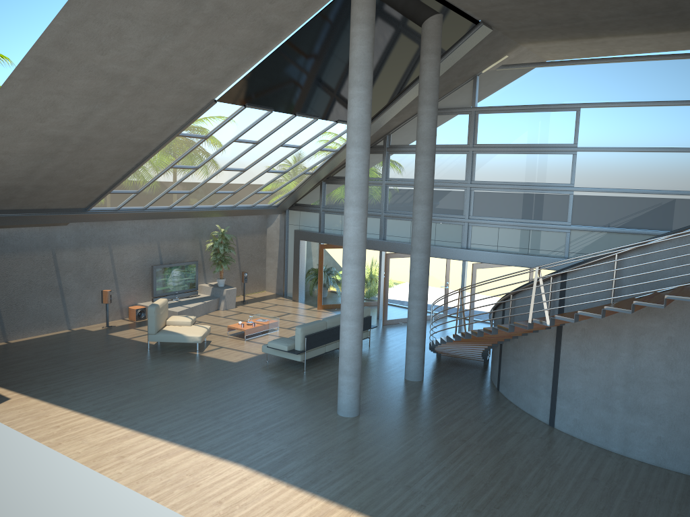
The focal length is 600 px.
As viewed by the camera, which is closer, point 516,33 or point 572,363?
point 572,363

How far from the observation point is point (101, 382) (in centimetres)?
1111

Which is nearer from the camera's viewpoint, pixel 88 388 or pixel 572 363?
pixel 572 363

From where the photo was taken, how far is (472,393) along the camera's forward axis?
440 inches

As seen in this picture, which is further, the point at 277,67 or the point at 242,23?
the point at 277,67

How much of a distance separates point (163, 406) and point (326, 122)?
286 inches

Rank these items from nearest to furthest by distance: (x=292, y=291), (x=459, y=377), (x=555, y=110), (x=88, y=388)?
(x=88, y=388), (x=459, y=377), (x=555, y=110), (x=292, y=291)

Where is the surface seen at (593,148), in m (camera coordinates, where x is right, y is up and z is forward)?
(5.53, 2.45, 13.31)

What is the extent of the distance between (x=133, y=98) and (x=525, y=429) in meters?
8.37

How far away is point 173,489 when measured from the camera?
7413mm

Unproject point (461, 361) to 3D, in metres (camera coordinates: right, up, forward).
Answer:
(2.57, -2.27, 13.20)

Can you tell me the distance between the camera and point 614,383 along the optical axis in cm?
880

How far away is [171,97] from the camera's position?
1026cm

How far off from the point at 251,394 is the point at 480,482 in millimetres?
4556

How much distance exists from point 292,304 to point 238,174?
520 cm

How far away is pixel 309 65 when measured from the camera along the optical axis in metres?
10.9

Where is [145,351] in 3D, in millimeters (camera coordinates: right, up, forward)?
(-4379, -2037, 13141)

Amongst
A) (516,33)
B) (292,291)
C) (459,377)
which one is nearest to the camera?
(459,377)

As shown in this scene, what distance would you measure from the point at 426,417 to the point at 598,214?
21.9ft

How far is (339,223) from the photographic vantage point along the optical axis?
58.1 feet

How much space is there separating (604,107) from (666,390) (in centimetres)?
722

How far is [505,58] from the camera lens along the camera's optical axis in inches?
562

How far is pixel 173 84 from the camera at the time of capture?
9.90 meters
